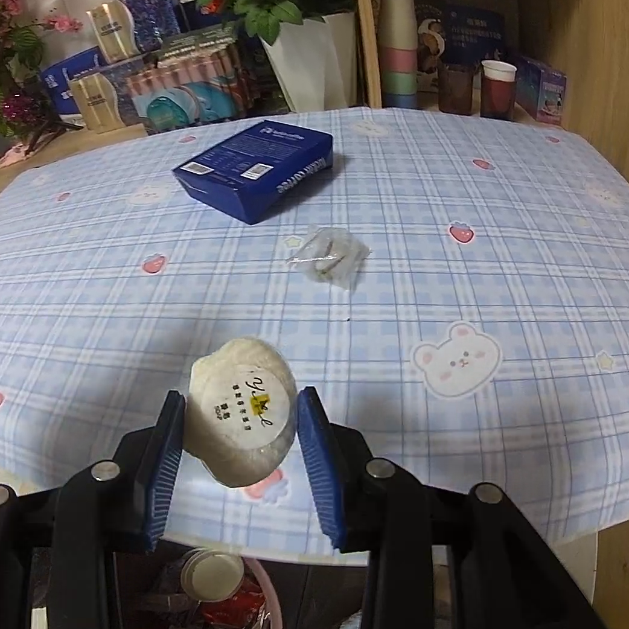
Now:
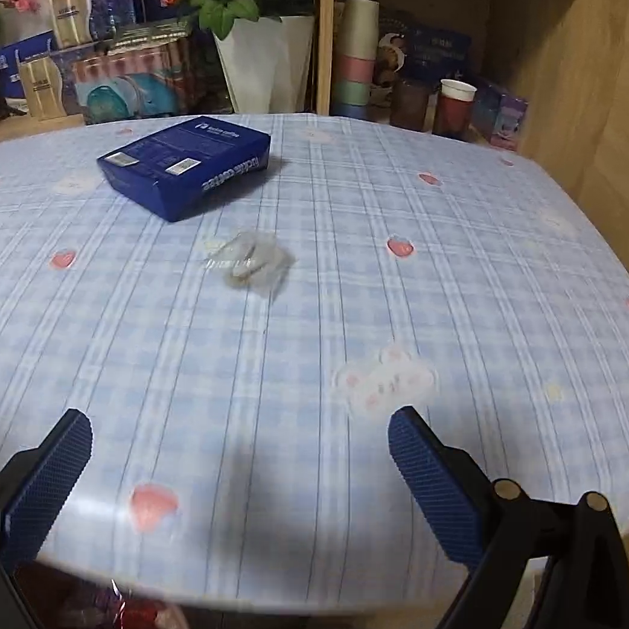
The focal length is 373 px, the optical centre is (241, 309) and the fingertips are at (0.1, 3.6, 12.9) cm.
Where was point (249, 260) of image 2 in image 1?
[329, 255]
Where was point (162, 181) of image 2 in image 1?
[241, 188]
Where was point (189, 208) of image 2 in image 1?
[267, 210]
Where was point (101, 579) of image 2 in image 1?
[209, 550]
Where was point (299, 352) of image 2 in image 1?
[380, 336]
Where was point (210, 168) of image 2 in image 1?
[282, 171]
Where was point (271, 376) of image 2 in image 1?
[358, 358]
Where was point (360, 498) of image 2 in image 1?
[438, 460]
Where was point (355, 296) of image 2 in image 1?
[425, 281]
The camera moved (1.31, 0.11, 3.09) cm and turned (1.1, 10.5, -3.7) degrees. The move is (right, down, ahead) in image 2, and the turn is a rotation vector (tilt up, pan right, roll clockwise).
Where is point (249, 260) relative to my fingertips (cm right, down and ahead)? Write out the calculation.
Same point in image 1: (329, 255)
Lens distortion: too large to triangulate
Depth ≈ 29.0 cm
Right of the camera = (x - centre x) · depth / focal length = (249 - 241) · 29.0 / 373 = 0.6 cm
Down from the camera = (y - centre y) · depth / focal length = (260 - 309) · 29.0 / 373 = -3.8 cm
From the fingertips = (right, down, depth) - fingertips = (0.6, -3.8, 29.0) - (0.1, 3.6, 12.9) = (0.5, -7.4, 16.1) cm
Would closing now pinch that exact spot? no
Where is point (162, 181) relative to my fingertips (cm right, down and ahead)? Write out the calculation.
Same point in image 1: (241, 188)
Lens distortion: too large to triangulate
Depth ≈ 30.8 cm
Right of the camera ≈ -6.9 cm
Down from the camera ≈ -11.2 cm
From the fingertips = (right, down, depth) - fingertips = (-6.9, -11.2, 30.8) - (0.1, 3.6, 12.9) = (-7.0, -14.8, 17.9) cm
Would closing now pinch that exact spot? no
